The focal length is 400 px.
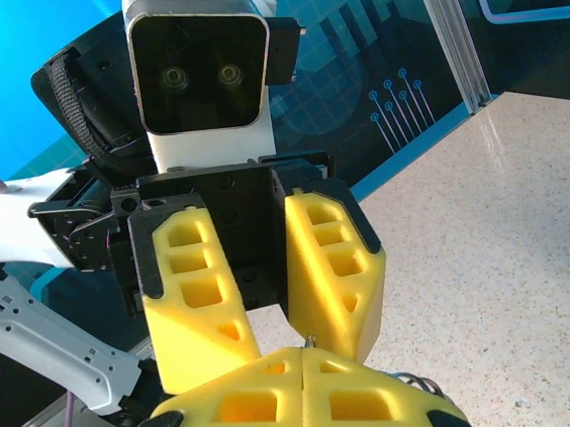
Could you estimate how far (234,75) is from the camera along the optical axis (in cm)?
14.2

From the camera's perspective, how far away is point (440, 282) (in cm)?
51.8

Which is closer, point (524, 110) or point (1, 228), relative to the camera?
point (1, 228)

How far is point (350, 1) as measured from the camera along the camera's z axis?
2.331ft

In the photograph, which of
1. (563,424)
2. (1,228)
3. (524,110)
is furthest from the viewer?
(524,110)

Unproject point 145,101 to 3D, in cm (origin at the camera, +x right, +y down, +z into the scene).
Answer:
(-4.9, -3.9, 14.0)

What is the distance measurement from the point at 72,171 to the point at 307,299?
0.25 meters

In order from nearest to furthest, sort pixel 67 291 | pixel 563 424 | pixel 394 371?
pixel 563 424, pixel 394 371, pixel 67 291

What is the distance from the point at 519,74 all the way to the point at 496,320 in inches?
19.61

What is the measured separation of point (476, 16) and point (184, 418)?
84.1 cm

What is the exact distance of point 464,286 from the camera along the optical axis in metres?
0.49

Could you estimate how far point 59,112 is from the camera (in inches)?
8.55

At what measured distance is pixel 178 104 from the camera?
5.64 inches

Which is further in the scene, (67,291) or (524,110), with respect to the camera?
(67,291)

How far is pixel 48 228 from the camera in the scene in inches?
10.30

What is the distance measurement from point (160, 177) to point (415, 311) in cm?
43.8

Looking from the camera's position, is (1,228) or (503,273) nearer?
(1,228)

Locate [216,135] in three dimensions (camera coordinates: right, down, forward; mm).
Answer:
(-27, -31, 159)

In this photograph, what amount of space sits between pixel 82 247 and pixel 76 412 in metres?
0.71

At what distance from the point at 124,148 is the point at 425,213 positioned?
1.731 feet

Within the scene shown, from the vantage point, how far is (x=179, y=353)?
105 mm

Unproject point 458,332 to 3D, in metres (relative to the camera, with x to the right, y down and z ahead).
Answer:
(0.202, 0.139, 0.449)

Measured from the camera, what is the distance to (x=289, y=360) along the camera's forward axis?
8.2 cm
